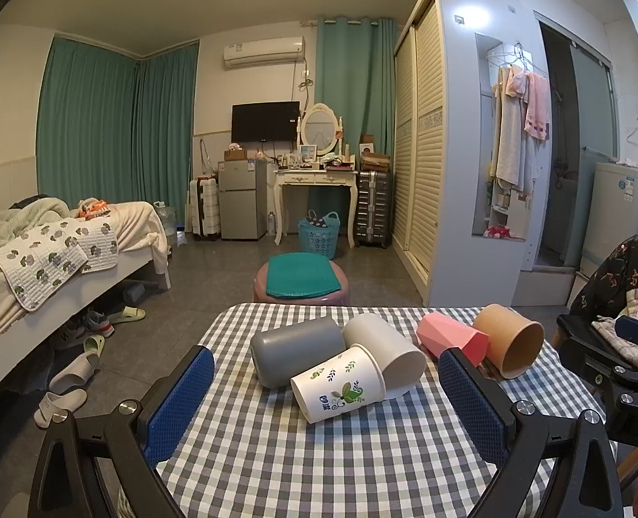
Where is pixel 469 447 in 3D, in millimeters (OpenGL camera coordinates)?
(151, -189, -202)

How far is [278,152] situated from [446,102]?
196.4 cm

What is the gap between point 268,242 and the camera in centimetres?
265.8

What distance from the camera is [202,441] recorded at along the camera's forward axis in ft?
0.717

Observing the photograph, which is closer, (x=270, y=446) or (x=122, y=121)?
(x=270, y=446)

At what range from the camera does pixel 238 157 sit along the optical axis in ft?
8.217

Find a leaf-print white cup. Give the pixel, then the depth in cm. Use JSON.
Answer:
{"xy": [338, 388], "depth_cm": 24.4}

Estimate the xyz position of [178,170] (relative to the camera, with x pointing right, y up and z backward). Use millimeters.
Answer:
(-1693, 1081, -2942)

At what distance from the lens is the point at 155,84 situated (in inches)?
101.12

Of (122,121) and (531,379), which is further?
(122,121)

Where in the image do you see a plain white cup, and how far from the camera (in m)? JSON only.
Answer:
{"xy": [387, 354], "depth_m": 0.272}

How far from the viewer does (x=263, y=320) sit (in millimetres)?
450

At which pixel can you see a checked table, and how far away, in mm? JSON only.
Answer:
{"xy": [335, 467], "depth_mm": 200}

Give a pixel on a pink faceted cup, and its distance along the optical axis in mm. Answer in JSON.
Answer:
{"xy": [450, 338], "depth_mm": 306}

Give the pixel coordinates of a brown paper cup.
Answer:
(511, 345)

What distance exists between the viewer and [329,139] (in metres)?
2.587

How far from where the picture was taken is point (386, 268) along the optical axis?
2.069m

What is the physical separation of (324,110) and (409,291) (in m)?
1.934

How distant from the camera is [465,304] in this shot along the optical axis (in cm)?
145.9

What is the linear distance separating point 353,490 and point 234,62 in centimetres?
335.7

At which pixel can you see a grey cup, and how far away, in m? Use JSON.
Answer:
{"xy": [293, 356], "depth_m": 0.288}

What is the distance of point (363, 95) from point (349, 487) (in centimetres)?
295.5

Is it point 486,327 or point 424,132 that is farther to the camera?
point 424,132
